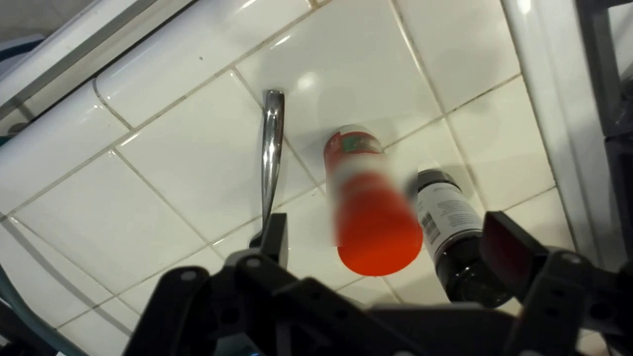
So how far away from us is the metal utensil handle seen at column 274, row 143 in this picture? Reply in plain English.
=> 264 millimeters from the camera.
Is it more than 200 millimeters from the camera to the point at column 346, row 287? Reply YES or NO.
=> YES.
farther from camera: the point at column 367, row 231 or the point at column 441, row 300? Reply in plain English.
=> the point at column 441, row 300
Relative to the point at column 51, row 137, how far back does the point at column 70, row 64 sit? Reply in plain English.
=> 63 millimeters farther.
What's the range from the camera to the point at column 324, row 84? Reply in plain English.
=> The point at column 324, row 84 sits about 252 millimeters away.
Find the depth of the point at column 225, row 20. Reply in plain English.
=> That's 228 millimeters.
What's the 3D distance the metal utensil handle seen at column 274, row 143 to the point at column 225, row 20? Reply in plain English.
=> Around 86 millimeters, point to point.
